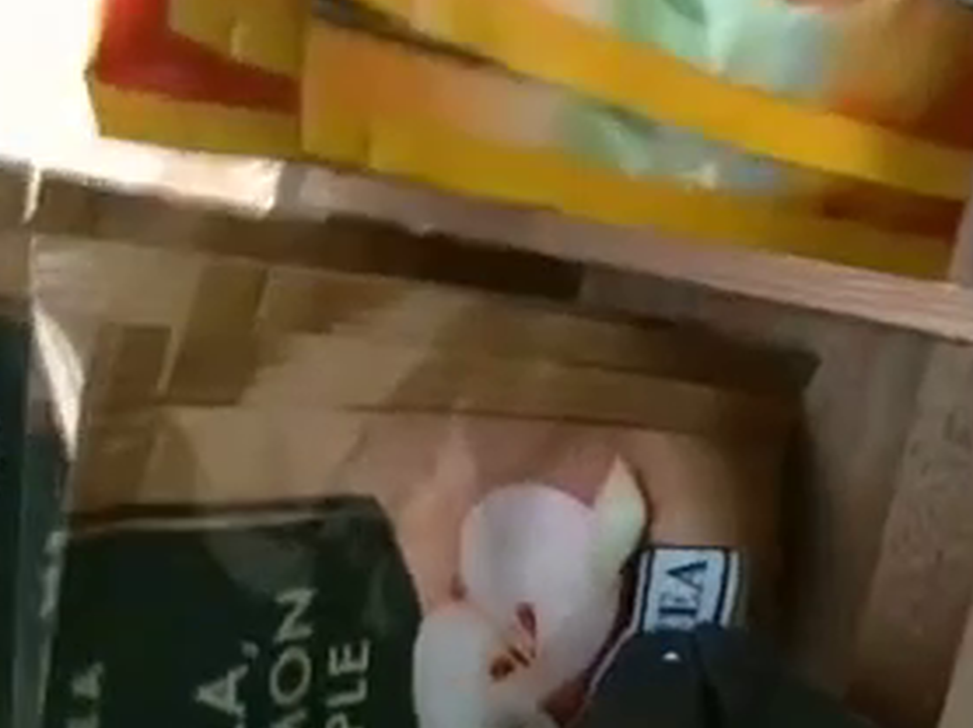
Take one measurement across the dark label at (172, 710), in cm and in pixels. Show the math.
True size ≈ 2.7 cm
Opposite edges: (43, 716), (410, 701)
Apparent size = √((410 − 43)² + (716 − 701)²) = 367 px
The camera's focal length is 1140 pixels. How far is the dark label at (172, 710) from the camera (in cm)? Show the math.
Depth = focal length × true size ÷ apparent size = 1140 × 2.7 ÷ 367 = 8.4 cm
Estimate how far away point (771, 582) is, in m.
0.109
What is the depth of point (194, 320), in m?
0.083
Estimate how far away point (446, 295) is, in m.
0.091
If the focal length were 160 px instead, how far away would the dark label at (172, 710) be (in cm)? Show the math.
Depth = focal length × true size ÷ apparent size = 160 × 2.7 ÷ 367 = 1.2 cm
